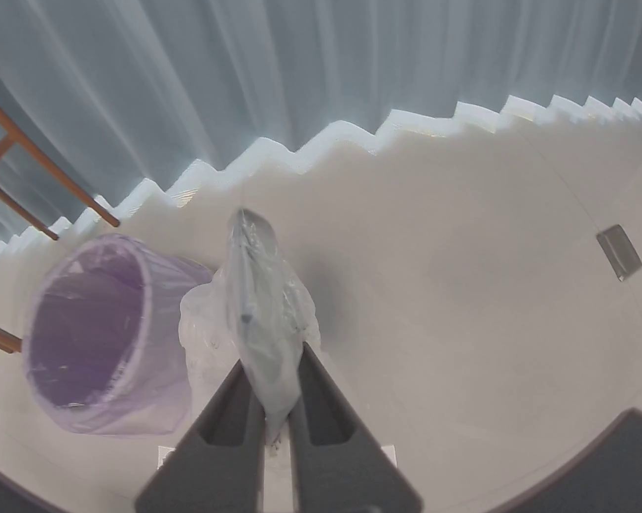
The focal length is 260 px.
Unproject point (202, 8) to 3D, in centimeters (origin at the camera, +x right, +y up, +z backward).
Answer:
(-21.4, 47.7, -31.2)

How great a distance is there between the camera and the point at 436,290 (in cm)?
43.4

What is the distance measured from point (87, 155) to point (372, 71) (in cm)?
75.5

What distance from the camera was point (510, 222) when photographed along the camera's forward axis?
0.47 metres

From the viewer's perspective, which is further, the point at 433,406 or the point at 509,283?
the point at 509,283

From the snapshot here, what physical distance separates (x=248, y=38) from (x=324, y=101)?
24.6 centimetres

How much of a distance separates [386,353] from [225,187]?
535mm

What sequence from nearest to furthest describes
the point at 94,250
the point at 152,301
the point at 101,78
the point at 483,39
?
1. the point at 152,301
2. the point at 94,250
3. the point at 101,78
4. the point at 483,39

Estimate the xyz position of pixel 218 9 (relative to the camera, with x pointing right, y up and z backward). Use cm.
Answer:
(-18.5, 48.1, -32.6)

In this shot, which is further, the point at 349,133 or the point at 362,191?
the point at 349,133

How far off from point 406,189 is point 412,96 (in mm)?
262

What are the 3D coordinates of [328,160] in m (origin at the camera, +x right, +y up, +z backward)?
(0.024, 0.239, -0.615)

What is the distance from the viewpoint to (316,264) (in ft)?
1.59

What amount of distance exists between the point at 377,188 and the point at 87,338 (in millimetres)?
613

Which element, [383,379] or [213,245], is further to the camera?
[213,245]

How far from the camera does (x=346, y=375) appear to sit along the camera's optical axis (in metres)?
0.39

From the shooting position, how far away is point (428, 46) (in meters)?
0.44

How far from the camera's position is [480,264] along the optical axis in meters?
0.44

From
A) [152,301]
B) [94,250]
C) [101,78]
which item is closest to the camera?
[152,301]

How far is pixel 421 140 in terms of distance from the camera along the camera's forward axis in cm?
61.1

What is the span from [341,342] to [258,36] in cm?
55.7

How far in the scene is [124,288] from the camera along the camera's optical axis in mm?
313

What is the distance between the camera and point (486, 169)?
541 mm
